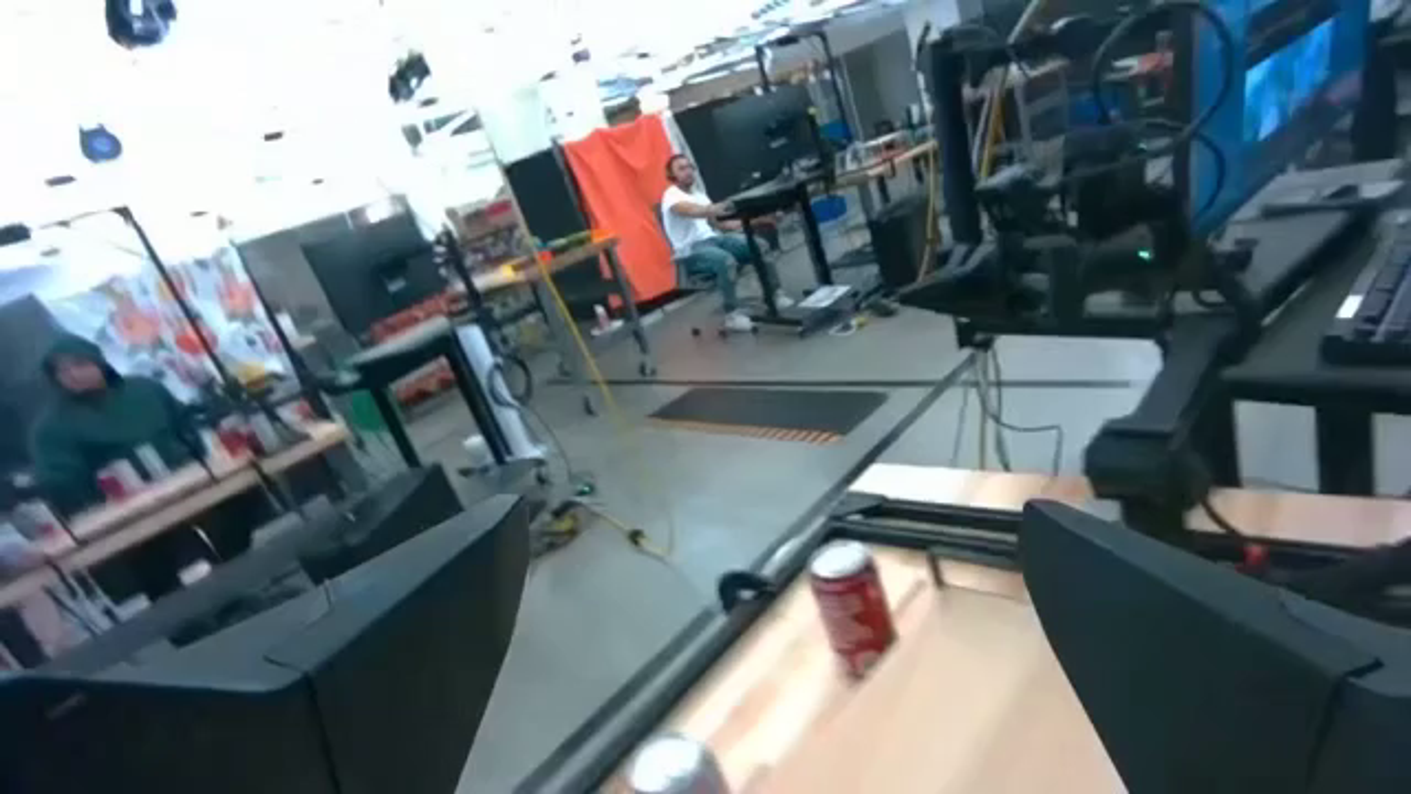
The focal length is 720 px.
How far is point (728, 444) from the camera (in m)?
3.629
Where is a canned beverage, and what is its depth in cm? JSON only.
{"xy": [673, 764], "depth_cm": 51.7}
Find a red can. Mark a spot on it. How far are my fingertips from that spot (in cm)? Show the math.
Where the fingertips would meet: pixel (778, 529), depth ≈ 11.0 cm
Red can: pixel (849, 594), depth ≈ 65.2 cm
Ahead = object depth − fingertip depth = 65.2 − 11.0 = 54.2 cm
Right of the fingertips ≈ 11.6 cm
Down from the fingertips ≈ 15.4 cm
Total distance = √(ahead² + right² + down²) = √(54.2² + 11.6² + 15.4²) = 57.5 cm
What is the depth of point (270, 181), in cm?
431.6
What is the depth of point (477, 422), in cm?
373.4
